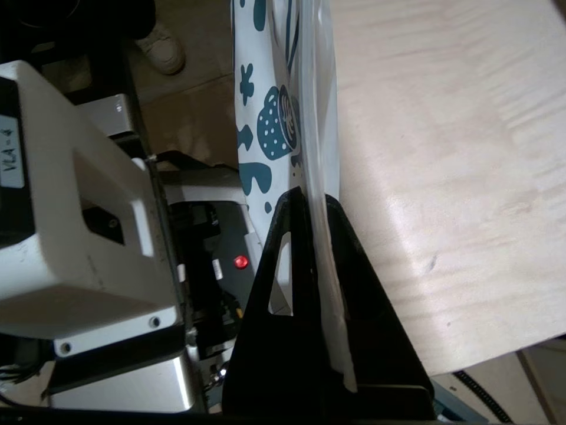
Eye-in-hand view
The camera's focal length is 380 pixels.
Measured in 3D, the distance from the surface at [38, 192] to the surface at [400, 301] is 23.0 cm.
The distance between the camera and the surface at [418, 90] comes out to 29.2 cm.
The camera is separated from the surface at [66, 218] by 22.0 cm.
